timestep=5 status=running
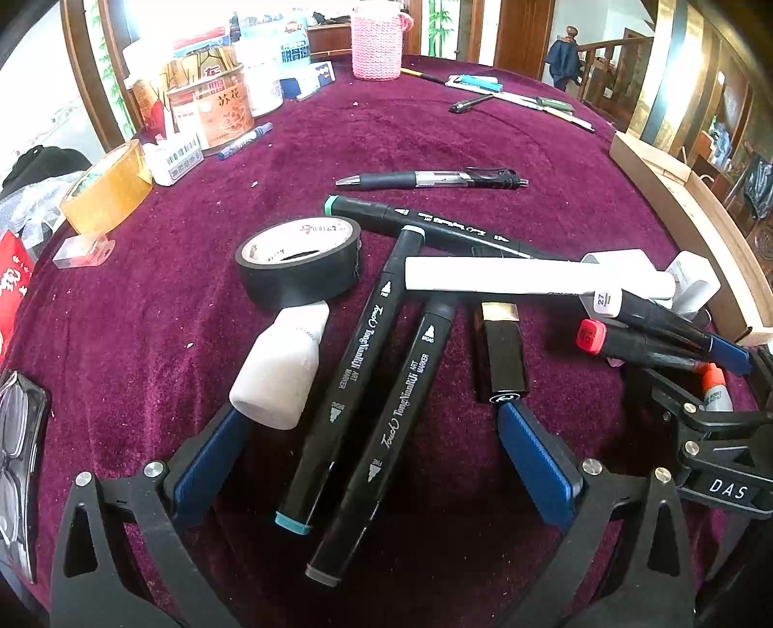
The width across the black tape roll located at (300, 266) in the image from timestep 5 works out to 50 millimetres.
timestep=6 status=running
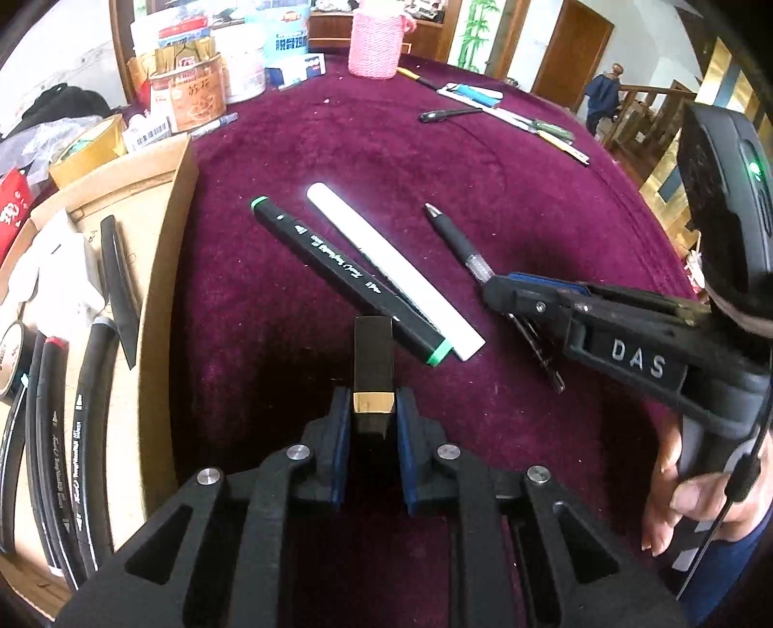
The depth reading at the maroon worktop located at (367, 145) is 233 millimetres.
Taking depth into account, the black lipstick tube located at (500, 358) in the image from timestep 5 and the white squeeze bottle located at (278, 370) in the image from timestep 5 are 81 millimetres apart.
